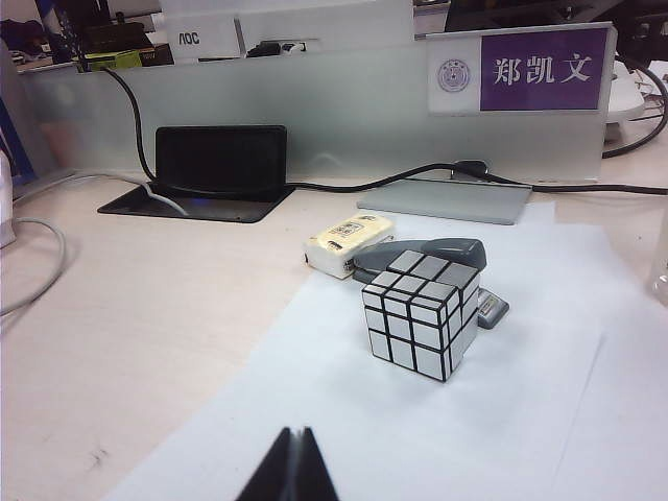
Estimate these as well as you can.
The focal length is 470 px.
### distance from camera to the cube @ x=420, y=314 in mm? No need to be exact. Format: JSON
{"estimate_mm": 292}

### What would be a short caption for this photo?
Puzzle cube and small items on a desk

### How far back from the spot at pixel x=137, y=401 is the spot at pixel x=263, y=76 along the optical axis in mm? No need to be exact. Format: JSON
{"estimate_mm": 309}

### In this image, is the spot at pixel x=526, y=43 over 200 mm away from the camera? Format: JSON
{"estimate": true}

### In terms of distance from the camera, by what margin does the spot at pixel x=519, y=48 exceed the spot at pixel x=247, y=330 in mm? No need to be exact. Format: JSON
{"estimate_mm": 113}

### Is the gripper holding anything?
No, nothing

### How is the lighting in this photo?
The scene is brightly lit, with the pale desk and paper looking washed out in places.

